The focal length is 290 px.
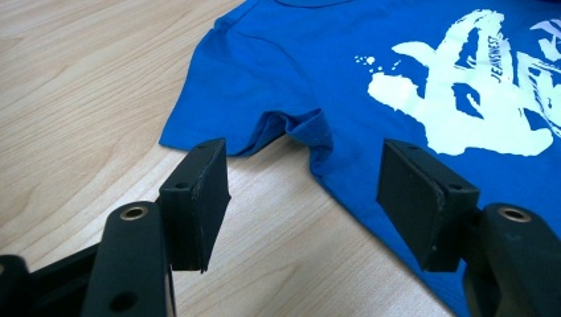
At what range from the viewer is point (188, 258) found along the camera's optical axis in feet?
0.259

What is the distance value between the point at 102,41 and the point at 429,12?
27.9 centimetres

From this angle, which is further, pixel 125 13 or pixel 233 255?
pixel 125 13

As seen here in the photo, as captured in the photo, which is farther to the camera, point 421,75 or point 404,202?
point 421,75

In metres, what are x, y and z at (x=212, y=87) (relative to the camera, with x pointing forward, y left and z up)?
(0.203, 0.048, 0.050)

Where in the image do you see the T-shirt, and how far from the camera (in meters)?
(278, 65), 0.215 meters

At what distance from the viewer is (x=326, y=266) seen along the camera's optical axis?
0.145m

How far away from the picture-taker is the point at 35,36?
24.8 cm

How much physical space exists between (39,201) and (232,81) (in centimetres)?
14.0

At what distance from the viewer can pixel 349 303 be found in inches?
5.36

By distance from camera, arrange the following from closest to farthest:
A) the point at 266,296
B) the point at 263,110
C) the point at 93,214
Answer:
the point at 266,296 → the point at 93,214 → the point at 263,110

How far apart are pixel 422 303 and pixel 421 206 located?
0.081m

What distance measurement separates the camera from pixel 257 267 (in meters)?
0.146

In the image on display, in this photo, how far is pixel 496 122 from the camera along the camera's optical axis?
7.27 inches

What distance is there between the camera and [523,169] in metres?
0.168

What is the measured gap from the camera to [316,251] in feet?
0.488

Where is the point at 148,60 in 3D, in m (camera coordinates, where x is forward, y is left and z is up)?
(0.228, 0.105, 0.079)

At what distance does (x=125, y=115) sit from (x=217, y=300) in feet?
0.460
